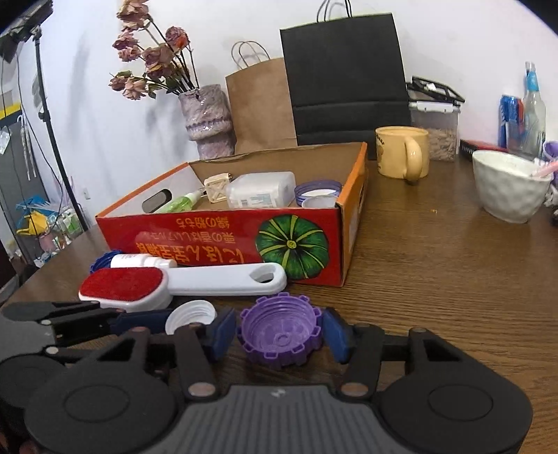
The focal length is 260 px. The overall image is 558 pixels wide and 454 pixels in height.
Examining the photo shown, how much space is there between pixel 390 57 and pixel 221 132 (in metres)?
0.481

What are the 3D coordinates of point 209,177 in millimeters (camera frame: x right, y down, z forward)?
(-125, -131, 432)

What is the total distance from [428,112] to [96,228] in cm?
77.3

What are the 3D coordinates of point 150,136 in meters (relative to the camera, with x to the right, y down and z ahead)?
(-0.524, -0.471, 0.882)

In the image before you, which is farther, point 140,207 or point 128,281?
point 140,207

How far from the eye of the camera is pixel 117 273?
236mm

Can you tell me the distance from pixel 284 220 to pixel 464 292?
15.5cm

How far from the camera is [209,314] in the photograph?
175 millimetres

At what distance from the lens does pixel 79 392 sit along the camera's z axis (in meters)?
0.043

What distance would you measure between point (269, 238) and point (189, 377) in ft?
0.481

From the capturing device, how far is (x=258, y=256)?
215 millimetres

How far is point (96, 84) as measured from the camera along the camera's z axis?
82.5cm

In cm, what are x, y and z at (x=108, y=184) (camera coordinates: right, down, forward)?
(-96.6, -38.0, 119.6)

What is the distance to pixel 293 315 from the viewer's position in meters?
0.154

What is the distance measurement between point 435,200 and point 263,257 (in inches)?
10.04

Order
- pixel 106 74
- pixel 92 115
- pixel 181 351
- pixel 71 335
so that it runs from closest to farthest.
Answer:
pixel 181 351, pixel 71 335, pixel 106 74, pixel 92 115

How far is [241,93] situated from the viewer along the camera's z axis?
603mm

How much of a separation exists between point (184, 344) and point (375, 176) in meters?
0.421

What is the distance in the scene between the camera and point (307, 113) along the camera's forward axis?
0.514 m

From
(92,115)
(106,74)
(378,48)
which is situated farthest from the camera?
(92,115)

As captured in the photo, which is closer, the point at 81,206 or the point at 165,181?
the point at 165,181

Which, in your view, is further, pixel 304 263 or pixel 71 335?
pixel 304 263

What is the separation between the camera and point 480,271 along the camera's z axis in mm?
182
